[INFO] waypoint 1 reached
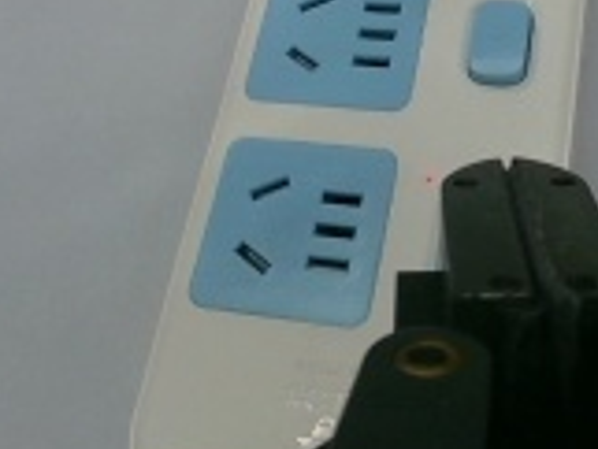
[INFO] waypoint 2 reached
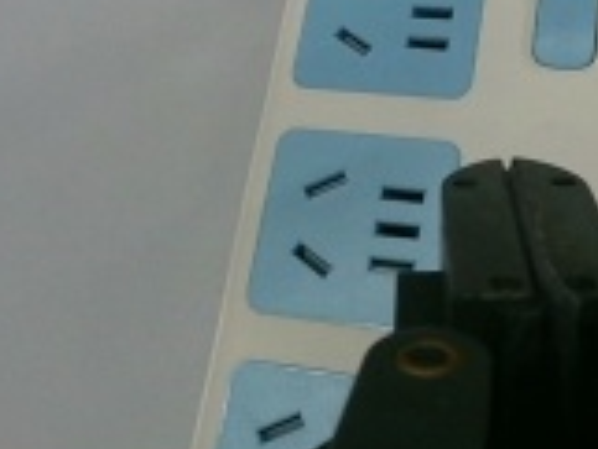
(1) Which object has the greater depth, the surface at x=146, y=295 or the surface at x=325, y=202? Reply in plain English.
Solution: The farther one is the surface at x=146, y=295.
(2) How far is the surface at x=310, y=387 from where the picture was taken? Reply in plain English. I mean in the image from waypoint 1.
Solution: Around 14.2 centimeters.
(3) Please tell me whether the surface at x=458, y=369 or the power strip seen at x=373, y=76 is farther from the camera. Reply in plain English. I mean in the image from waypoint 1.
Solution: The power strip seen at x=373, y=76 is more distant.
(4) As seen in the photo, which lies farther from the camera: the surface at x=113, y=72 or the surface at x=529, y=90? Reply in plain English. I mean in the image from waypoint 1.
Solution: The surface at x=113, y=72 is further.
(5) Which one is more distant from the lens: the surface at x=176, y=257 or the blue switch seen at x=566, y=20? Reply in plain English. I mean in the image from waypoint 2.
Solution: I'd go with the surface at x=176, y=257.
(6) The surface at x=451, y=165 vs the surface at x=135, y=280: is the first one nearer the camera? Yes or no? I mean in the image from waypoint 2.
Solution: yes
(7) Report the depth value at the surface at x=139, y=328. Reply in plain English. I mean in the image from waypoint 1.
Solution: Close to 18.9 centimeters.
